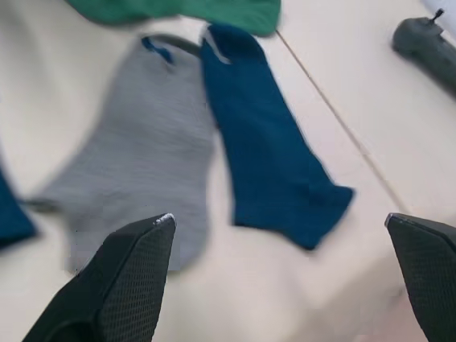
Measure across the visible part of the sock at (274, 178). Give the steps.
Real span ~ 16.7 cm
Edges: (202, 66), (317, 244)
Apparent span = sqrt((317 - 202)**2 + (244 - 66)**2) = 212 px
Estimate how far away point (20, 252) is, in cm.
15.3
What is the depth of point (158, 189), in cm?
19.1
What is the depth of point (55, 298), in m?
0.061
